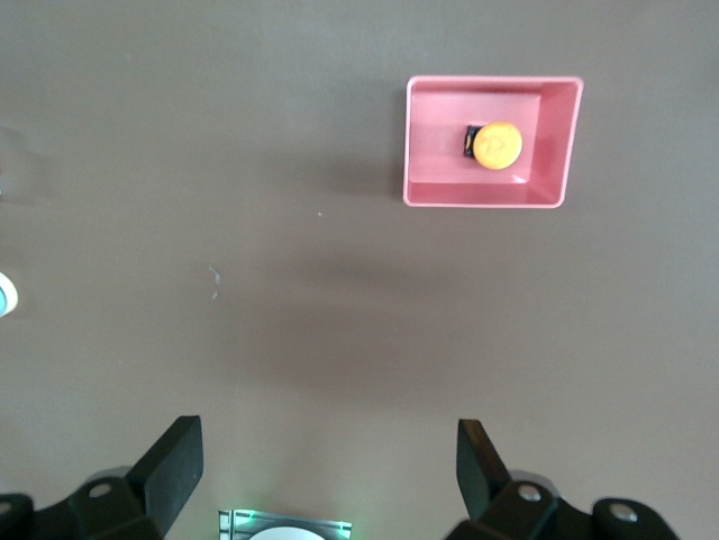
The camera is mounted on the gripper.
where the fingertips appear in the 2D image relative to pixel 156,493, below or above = Above
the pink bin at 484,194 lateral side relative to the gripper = Right
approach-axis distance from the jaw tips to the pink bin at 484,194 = 274 millimeters
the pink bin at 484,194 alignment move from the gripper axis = 133 millimeters right and 105 millimeters up
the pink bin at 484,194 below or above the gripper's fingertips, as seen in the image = Above
